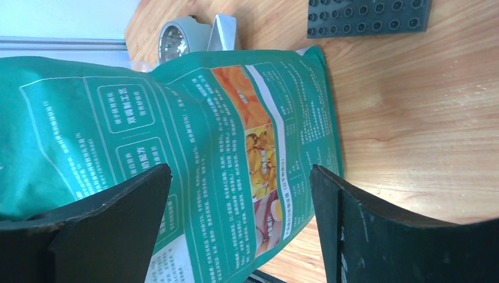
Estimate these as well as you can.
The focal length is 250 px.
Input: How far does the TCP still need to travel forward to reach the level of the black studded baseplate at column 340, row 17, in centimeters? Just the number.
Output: 20.1
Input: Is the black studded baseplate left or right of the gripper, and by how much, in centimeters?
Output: right 10.9
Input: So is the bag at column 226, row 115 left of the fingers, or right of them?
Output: left
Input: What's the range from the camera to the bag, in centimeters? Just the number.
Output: 19.9
